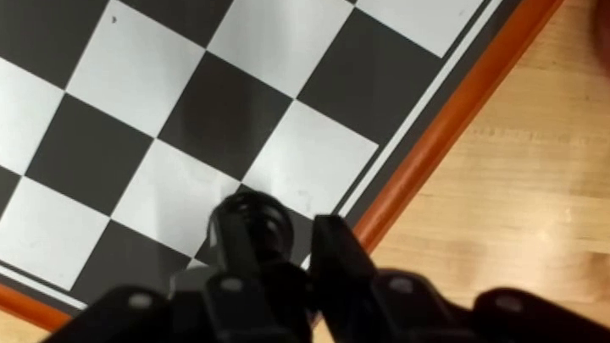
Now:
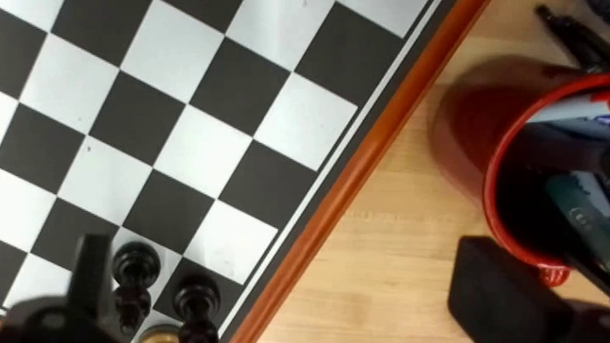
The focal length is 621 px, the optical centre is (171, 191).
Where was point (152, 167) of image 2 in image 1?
[206, 48]
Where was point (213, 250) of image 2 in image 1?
[283, 176]
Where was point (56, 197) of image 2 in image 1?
[64, 93]
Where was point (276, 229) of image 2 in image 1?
[379, 141]
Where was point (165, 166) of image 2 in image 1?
[224, 48]
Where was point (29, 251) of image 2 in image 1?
[23, 174]
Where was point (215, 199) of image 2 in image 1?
[293, 99]
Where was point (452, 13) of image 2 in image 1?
out of view
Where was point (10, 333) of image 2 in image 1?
on the gripper
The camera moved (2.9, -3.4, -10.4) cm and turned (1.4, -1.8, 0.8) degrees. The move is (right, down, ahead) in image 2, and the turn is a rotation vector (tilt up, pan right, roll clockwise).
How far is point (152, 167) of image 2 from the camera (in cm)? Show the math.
In image 1: (206, 48)
Lens distortion: small
With the camera's turn undone = (206, 48) rotated by (-1.4, 1.8, -0.8) degrees = (223, 63)
Shift in y = 63 - 167 = -104 px
Pixels from centre = 63 - 191 = -128 px
Depth = (focal length * move down - pixels from centre * move ahead) / shift = (621 * (-3.4) - (-128) * (-10.4)) / (-104) = (-2111.4 - 1331.2) / (-104) = -3442.6 / (-104) = 33.1 cm
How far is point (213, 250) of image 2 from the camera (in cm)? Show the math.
In image 1: (283, 176)
Lens distortion: small
With the camera's turn undone = (283, 176) rotated by (-1.4, 1.8, -0.8) degrees = (303, 189)
Shift in x = 303 - 213 = 90 px
Pixels from centre = 303 - 171 = 132 px
Depth = (focal length * move right - pixels from centre * move ahead) / shift = (621 * 2.9 - 132 * (-10.4)) / 90 = (1800.9 - (-1372.8)) / 90 = 3173.7 / 90 = 35.3 cm
